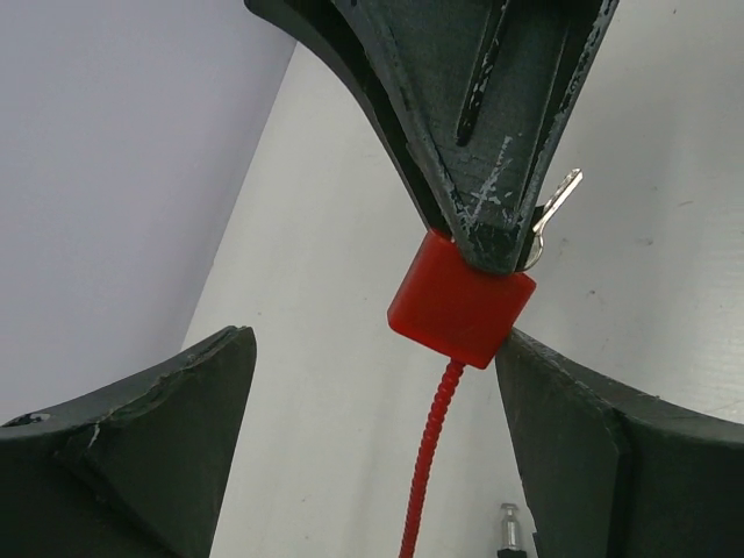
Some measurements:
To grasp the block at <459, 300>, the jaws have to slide right.
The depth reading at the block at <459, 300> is 13 centimetres.
